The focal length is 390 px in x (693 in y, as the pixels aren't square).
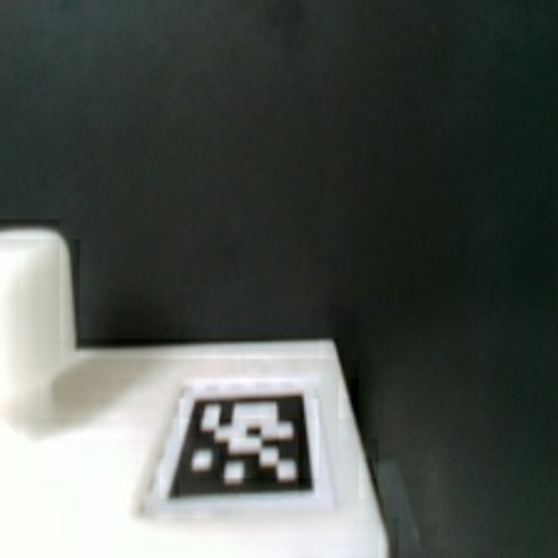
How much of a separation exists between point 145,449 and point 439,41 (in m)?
0.072

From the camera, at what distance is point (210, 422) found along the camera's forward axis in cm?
6.5

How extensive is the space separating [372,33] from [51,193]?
0.072 metres

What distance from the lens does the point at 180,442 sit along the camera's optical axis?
6.2cm

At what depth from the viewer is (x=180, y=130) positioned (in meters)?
0.084

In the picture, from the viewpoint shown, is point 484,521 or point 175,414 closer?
point 175,414

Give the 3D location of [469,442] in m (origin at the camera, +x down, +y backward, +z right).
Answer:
(0.023, -0.096, 0.045)

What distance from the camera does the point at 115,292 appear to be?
0.090 m

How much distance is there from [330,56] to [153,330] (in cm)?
5.2

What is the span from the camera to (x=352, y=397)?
0.094 meters

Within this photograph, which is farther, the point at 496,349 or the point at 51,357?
the point at 496,349

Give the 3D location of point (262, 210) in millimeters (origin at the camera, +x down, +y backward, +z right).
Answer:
(-8, -87, -4)

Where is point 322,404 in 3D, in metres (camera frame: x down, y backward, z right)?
(0.013, -0.069, 0.007)

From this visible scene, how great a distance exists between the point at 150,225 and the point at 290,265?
0.031m

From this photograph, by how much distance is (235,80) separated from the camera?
0.083 metres

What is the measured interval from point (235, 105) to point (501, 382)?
7.2 centimetres

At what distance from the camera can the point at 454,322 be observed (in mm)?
91

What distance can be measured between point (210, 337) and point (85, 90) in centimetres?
4.0

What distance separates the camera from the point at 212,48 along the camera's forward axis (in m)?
0.082

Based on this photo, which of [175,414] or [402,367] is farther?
[402,367]

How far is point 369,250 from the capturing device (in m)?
0.089
